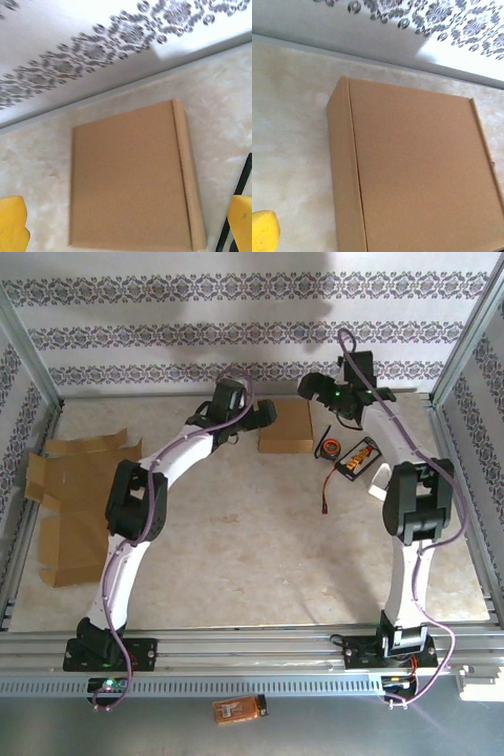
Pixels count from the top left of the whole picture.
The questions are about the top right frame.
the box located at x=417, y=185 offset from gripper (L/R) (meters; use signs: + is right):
0.020
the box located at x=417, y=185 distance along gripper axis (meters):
0.075
